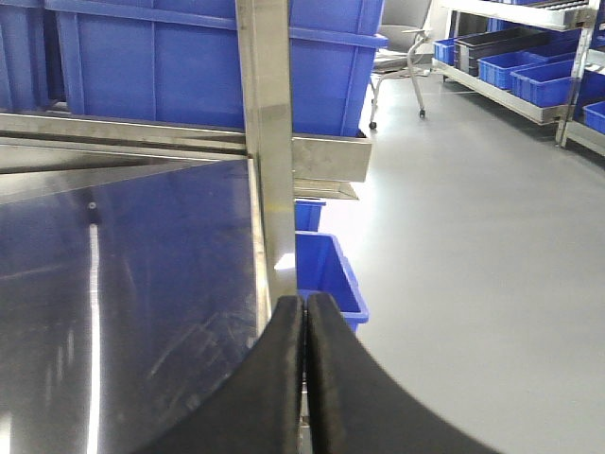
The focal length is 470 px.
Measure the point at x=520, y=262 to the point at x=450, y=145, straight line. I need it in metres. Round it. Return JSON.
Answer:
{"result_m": 1.34}
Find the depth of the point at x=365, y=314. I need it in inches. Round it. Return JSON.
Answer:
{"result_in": 39}
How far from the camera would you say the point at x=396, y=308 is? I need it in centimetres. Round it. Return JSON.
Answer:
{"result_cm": 151}
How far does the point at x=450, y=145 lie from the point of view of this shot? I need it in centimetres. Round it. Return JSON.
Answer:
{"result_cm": 294}
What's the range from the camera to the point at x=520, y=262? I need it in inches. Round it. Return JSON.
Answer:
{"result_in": 69}
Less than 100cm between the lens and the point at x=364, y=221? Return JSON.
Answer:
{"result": false}
